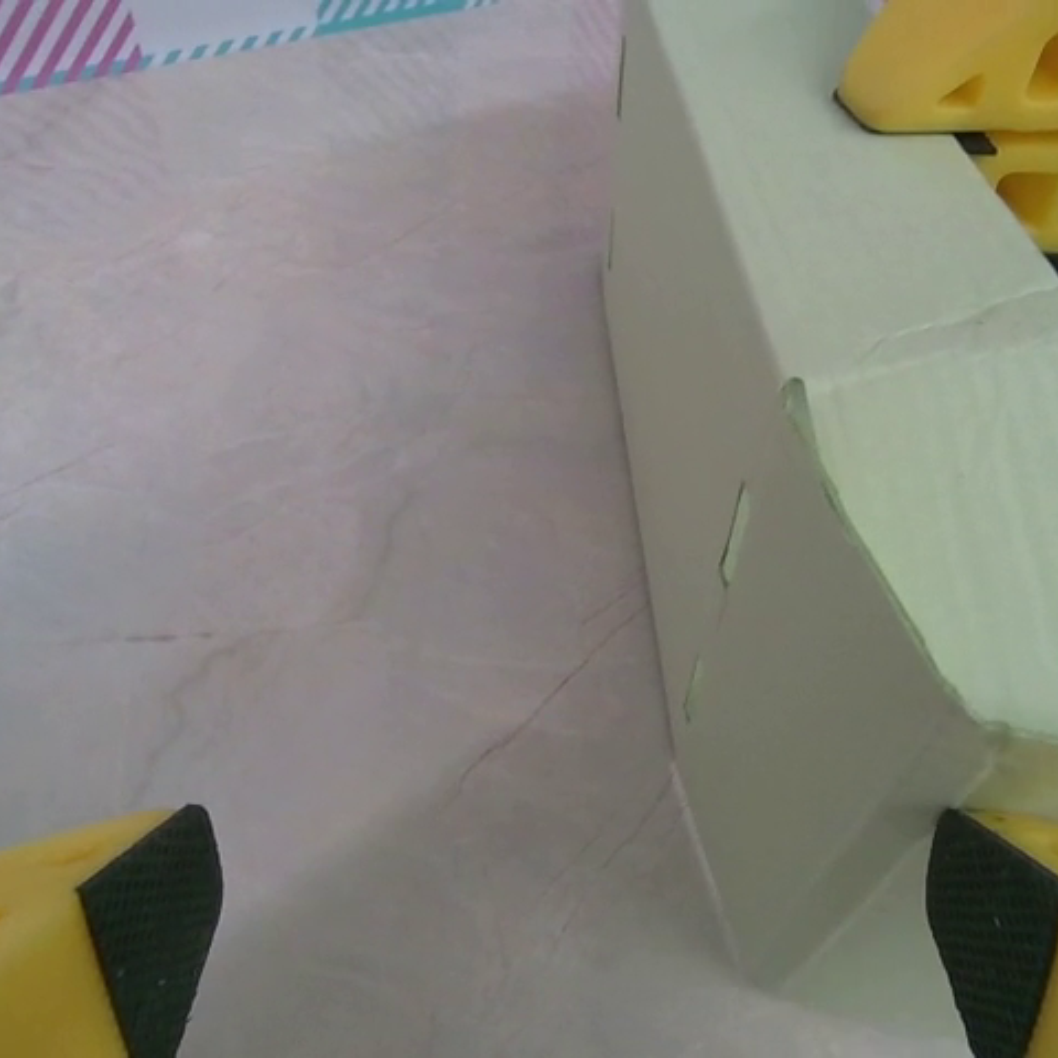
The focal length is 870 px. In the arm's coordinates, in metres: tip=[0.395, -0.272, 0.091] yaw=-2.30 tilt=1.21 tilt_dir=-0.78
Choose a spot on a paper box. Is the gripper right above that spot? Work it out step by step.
Paper box: pixel (845, 508)
Going straight down, the gripper lands at: (520, 1030)
Offset right in the image: about 0.027 m
Offset up in the image: about 0.030 m
Image right, in the arm's axes = (cos(yaw), sin(yaw)) = (cos(-2.30), sin(-2.30)) = (-0.666, -0.746)
Image up, in the arm's axes = (-sin(yaw), cos(yaw)) = (0.746, -0.666)
Move = offset right * image right + offset up * image up = 0.027 * (-0.666, -0.746) + 0.030 * (0.746, -0.666) = (0.004, -0.040) m
New position = tip + move = (0.395, -0.272) + (0.004, -0.040) = (0.399, -0.312) m
Distance to move = sqrt(0.004^2 + (-0.040)^2) = 0.040 m
Lined up (within 0.02 m)? 0.040 >= 0.02, so no
